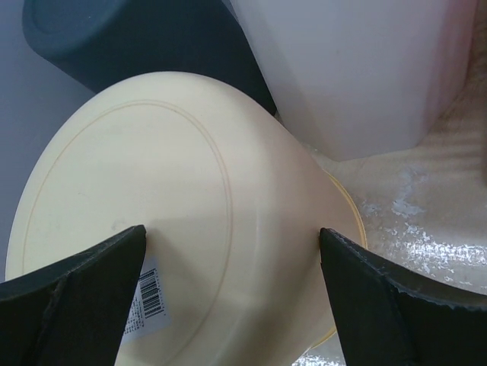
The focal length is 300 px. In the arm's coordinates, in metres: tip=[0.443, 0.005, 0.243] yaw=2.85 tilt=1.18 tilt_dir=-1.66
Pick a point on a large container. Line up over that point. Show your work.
Large container: pixel (361, 74)
Spot straight below the gripper: (232, 234)
Gap right in the image: about 0.068 m
Gap up in the image: about 0.122 m
Image right, in the arm's axes = (cos(yaw), sin(yaw)) = (cos(2.85), sin(2.85)) = (-0.958, 0.287)
Image up, in the arm's axes = (-sin(yaw), cos(yaw)) = (-0.287, -0.958)
Move = gap right * image right + gap up * image up = 0.068 * (-0.958, 0.287) + 0.122 * (-0.287, -0.958) = (-0.100, -0.097) m
New position = tip + move = (0.443, 0.005) + (-0.100, -0.097) = (0.343, -0.092) m
Distance to move = sqrt((-0.100)^2 + (-0.097)^2) = 0.139 m
Lined up already (within 0.02 m)? 0.139 >= 0.02, so no
